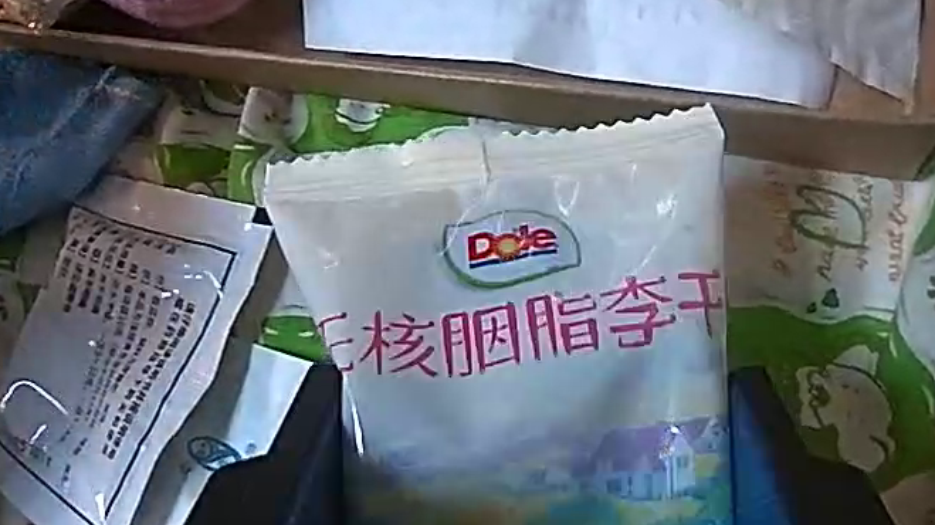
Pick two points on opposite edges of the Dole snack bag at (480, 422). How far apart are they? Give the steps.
True size: about 4.8 cm
Edge pixels: (347, 432), (727, 404)
Size in the image = sqrt((727 - 347)^2 + (432 - 404)^2) = 381 px
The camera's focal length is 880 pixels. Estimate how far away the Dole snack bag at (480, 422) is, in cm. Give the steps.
Depth = focal length * true size / size in the image = 880 * 4.8 / 381 = 11.1 cm
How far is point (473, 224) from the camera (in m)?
0.118
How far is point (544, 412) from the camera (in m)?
0.105
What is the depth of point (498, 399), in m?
0.106
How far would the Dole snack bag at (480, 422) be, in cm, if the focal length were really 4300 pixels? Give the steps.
Depth = focal length * true size / size in the image = 4300 * 4.8 / 381 = 54.2 cm
